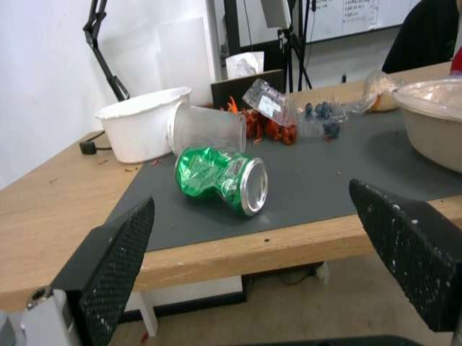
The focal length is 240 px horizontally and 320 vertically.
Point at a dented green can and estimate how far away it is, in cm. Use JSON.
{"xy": [222, 179], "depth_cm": 29.7}
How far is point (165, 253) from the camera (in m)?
0.273
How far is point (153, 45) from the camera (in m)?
0.789
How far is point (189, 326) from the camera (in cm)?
113.3
